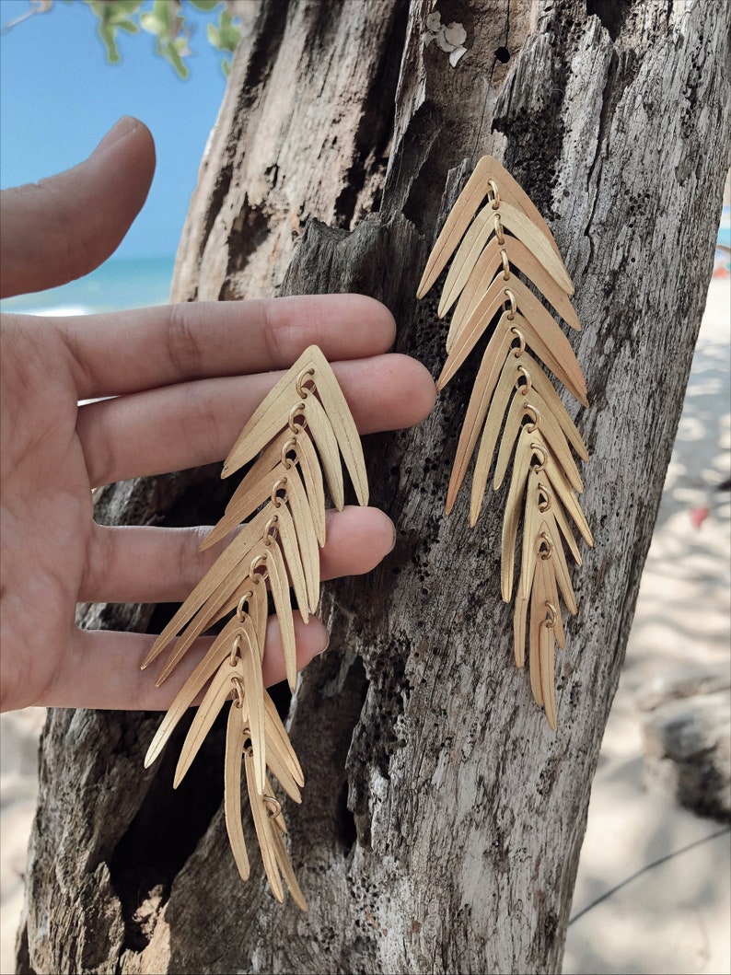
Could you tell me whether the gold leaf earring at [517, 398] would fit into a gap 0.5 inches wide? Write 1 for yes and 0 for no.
0
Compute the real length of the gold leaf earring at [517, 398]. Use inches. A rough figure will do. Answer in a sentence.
In real life, the gold leaf earring at [517, 398] is about 5 inches long.
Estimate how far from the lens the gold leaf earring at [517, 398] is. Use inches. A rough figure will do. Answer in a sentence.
The gold leaf earring at [517, 398] is at a depth of 9 inches.
